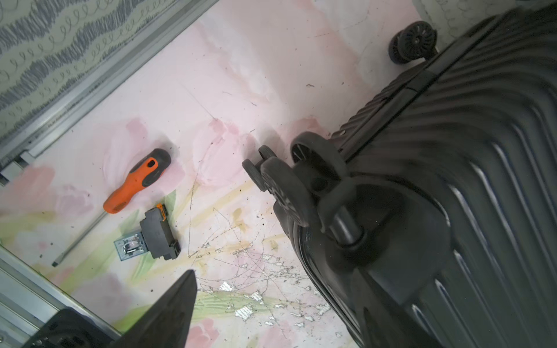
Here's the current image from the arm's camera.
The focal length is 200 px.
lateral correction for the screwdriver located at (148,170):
left
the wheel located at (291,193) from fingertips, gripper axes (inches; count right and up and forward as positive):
[0.4, 0.8, 1.6]
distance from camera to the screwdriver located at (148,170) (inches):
9.8
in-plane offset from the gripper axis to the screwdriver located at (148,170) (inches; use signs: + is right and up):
[-6.4, -1.0]
